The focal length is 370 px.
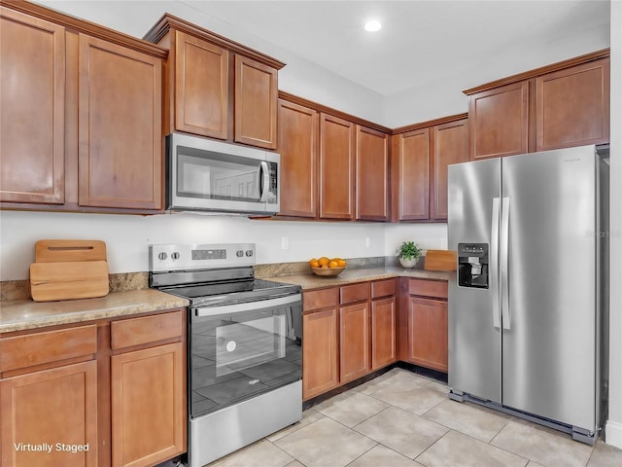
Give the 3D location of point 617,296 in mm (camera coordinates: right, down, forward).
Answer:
(1963, 401, 2389)

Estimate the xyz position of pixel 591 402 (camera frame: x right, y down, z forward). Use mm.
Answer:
(1737, 1044, 2311)

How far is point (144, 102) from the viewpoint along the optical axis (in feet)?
7.18

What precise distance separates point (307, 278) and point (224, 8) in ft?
7.11

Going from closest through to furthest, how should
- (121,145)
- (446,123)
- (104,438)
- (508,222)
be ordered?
1. (104,438)
2. (121,145)
3. (508,222)
4. (446,123)

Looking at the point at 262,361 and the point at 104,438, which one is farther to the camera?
the point at 262,361

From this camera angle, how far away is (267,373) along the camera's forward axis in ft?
7.91

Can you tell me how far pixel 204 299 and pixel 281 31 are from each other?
2278 millimetres

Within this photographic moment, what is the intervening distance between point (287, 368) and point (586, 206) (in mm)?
2178

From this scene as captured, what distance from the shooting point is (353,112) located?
4074 mm

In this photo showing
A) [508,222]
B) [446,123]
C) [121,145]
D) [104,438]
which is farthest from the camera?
[446,123]

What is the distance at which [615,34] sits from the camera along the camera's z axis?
2.42 metres

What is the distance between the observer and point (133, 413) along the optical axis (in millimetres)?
1864

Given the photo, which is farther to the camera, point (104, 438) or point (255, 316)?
point (255, 316)

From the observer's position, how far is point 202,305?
6.84 ft

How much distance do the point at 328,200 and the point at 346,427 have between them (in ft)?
5.88

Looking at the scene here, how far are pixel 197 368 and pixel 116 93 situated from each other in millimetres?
1590

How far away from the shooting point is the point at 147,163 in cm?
220

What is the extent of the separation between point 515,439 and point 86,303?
269 cm

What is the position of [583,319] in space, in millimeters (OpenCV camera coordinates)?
(1711, 540, 2342)

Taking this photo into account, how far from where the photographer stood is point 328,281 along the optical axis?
2975 millimetres

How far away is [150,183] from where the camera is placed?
2.21 m

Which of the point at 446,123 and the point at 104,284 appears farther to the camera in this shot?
the point at 446,123
